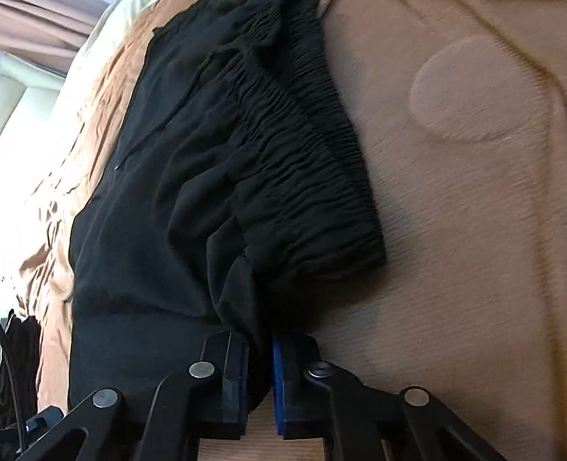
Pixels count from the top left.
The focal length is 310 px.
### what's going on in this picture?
a dark gripper is pinching a black garment with a gathered, ribbed band, which is lying on a brownish fabric surface.

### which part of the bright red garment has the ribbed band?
the garment is black, not red

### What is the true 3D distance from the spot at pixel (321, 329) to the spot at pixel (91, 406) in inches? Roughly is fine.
around 3 inches

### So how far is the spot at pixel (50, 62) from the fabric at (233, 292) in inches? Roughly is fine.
around 56 inches

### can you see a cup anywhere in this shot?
no, there's no cup in view.

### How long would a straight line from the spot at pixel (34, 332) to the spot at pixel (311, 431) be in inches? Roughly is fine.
around 26 inches

